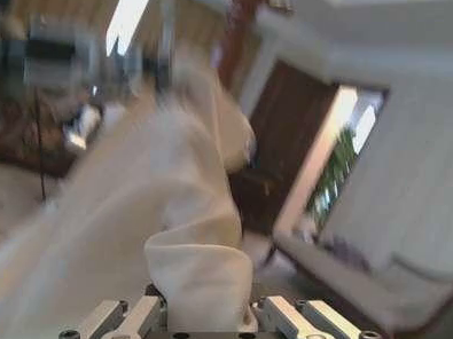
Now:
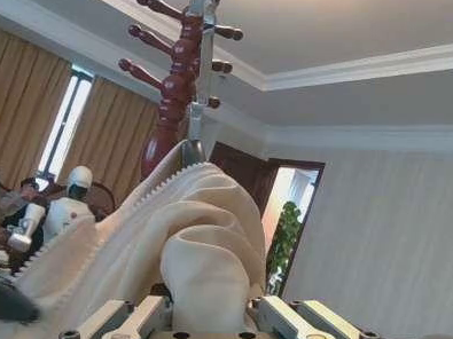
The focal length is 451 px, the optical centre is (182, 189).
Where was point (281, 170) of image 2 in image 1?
[341, 92]
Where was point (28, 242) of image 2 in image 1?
[83, 146]
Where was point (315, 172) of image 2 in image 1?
[378, 96]
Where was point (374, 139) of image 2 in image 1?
[452, 66]
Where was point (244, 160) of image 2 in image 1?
[302, 83]
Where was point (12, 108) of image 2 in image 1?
[70, 9]
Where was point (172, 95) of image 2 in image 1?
[244, 0]
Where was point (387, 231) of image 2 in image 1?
[448, 167]
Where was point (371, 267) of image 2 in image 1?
[424, 202]
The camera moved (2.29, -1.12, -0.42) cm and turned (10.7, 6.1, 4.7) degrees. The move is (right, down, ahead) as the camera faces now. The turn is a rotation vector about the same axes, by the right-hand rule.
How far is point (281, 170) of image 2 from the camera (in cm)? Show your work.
Match in image 1: (341, 92)
Lens distortion: small
Without the rotation = (341, 92) rotated by (-10.7, -6.1, -4.7) degrees = (281, 169)
Parallax in y = 169 - 170 = -1 px, too small to triangulate
Estimated depth ~ 545.3 cm
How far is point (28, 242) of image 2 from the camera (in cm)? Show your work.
Match in image 1: (83, 146)
Lens distortion: small
Without the rotation = (83, 146) rotated by (-10.7, -6.1, -4.7) degrees = (31, 241)
Parallax in x = 31 - 28 = 3 px, too small to triangulate
Estimated depth ~ 250.3 cm
